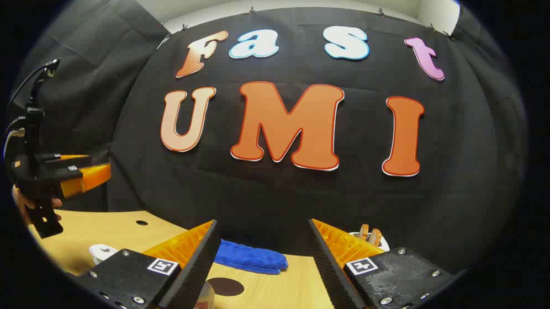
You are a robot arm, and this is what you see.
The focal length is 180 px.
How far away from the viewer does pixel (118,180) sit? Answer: 0.644m
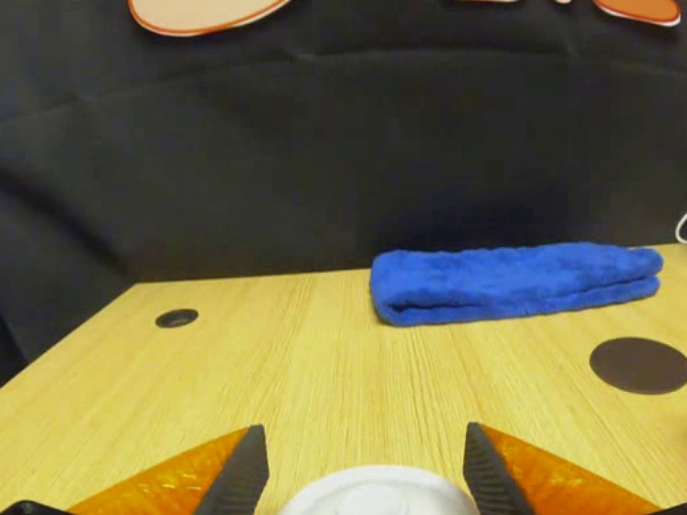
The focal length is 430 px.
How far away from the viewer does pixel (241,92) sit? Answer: 0.513m
